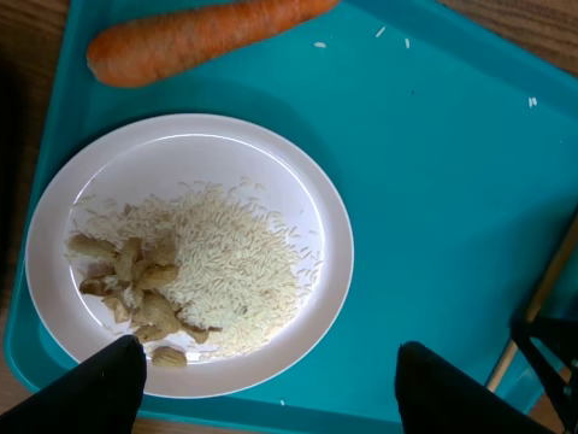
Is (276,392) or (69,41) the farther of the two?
(276,392)

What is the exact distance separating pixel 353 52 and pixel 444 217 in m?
0.13

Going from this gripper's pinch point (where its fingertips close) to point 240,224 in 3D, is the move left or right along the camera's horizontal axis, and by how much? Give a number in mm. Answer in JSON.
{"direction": "left", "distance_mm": 24}

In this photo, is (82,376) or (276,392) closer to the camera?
(82,376)

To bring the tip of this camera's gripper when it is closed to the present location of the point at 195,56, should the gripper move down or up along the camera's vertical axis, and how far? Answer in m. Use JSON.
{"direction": "up", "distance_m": 0.108}

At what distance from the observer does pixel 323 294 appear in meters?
0.26

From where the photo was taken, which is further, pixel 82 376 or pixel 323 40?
pixel 323 40

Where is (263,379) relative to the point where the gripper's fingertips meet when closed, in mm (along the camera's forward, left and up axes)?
(171, 13, -77)

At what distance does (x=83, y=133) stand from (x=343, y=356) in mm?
234

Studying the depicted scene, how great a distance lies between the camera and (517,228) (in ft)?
0.95

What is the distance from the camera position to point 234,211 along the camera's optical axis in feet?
0.75

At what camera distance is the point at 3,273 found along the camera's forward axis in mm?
222

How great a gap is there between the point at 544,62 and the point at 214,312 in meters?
0.24

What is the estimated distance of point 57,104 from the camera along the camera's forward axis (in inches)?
7.12

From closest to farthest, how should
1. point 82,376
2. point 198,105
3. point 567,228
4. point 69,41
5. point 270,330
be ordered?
1. point 82,376
2. point 69,41
3. point 198,105
4. point 270,330
5. point 567,228

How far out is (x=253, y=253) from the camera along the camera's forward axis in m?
0.24

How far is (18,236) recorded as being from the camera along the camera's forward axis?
0.22 metres

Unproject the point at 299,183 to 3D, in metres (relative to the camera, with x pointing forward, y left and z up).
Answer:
(0.232, -0.006, 0.019)

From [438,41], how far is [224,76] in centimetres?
12.1

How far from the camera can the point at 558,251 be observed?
302 mm

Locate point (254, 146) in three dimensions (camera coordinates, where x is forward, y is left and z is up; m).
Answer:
(0.216, 0.019, 0.039)

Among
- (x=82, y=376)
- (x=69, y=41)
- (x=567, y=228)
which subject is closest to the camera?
(x=82, y=376)

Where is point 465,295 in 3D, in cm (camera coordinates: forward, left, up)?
(30.2, -13.4, -6.0)

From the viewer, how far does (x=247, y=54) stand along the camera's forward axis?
0.20 metres

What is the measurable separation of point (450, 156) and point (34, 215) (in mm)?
244

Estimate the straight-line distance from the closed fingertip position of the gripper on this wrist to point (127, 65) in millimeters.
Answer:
143

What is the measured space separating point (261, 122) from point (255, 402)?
0.21 m
